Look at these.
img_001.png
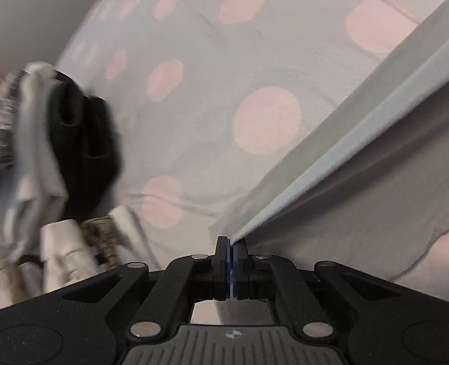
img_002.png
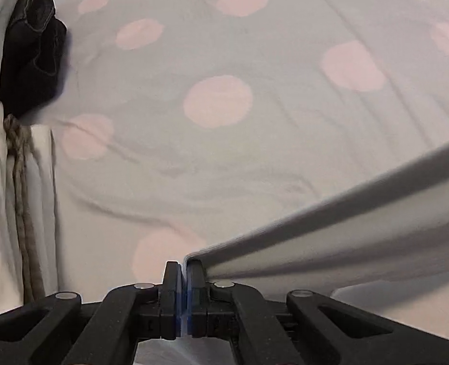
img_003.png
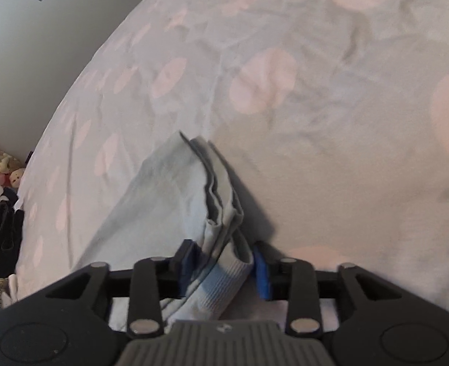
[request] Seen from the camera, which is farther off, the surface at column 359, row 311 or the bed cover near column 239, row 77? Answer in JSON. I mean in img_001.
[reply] {"value": "bed cover near column 239, row 77"}
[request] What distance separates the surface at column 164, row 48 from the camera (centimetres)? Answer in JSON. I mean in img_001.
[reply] {"value_cm": 39.9}
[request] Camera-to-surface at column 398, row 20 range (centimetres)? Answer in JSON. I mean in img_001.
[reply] {"value_cm": 19.8}
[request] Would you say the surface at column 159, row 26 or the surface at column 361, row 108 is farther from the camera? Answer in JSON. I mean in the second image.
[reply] {"value": "surface at column 159, row 26"}
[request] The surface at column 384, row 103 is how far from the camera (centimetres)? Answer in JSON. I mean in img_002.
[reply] {"value_cm": 30.7}
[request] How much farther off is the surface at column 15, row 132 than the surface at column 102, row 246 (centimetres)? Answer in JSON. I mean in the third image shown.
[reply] {"value_cm": 141.4}
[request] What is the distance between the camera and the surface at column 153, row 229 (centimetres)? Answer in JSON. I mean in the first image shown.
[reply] {"value_cm": 32.7}
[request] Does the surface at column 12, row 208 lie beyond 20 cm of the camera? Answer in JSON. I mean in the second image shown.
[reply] {"value": true}
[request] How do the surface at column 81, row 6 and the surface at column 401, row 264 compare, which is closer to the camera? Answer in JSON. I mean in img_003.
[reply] {"value": "surface at column 401, row 264"}
